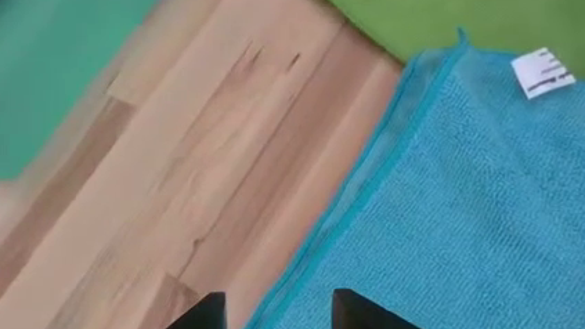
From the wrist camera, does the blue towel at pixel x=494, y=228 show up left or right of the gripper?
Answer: right
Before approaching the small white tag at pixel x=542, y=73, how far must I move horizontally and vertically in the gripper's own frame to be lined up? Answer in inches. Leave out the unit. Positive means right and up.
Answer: (5.6, 2.1)
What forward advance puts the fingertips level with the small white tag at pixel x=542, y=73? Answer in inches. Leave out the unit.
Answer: 5.4
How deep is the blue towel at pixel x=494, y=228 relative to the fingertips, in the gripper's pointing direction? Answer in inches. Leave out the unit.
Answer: 3.9
